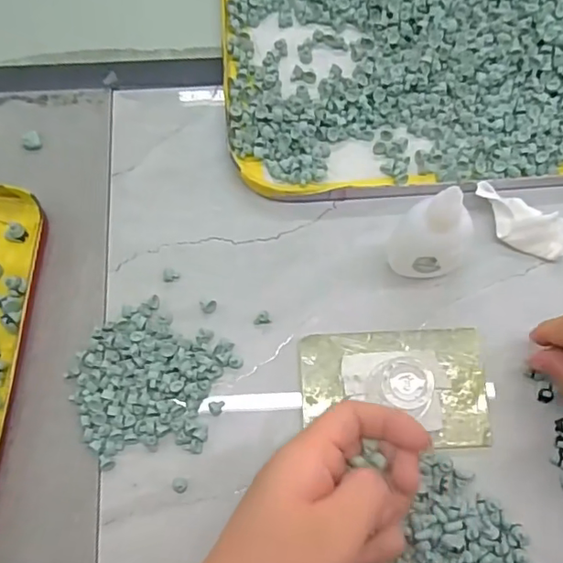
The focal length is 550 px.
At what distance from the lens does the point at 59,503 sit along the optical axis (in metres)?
0.303

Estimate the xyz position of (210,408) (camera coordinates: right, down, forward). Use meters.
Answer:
(-0.041, 0.075, 0.311)

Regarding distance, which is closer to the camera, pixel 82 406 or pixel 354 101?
pixel 82 406

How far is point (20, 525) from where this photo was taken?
304 mm

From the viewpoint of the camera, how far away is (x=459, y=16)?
37.0cm

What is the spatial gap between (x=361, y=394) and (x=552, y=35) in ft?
0.833

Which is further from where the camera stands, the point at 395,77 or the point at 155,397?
the point at 395,77

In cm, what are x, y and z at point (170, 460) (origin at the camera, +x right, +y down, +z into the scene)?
(-6.3, 10.3, 30.6)

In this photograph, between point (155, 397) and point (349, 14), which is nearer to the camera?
point (155, 397)

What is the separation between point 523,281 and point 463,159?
0.278ft

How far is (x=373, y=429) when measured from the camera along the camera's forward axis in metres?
0.241

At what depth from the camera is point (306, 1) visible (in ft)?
1.292

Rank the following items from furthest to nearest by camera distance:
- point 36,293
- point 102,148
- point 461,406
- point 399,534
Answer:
point 102,148 → point 36,293 → point 461,406 → point 399,534

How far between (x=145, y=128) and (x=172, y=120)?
0.061 feet

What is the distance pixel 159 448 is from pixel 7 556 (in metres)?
0.102

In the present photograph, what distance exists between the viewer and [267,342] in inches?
12.83

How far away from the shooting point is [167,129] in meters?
0.381

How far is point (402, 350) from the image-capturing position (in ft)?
1.025

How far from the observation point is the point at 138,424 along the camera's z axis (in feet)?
1.016

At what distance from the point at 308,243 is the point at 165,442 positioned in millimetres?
147

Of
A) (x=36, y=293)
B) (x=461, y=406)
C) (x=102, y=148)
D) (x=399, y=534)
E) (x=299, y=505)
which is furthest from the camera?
(x=102, y=148)

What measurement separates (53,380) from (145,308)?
0.067 meters

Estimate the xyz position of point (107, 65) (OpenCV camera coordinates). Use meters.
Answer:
(-0.115, -0.141, 0.398)
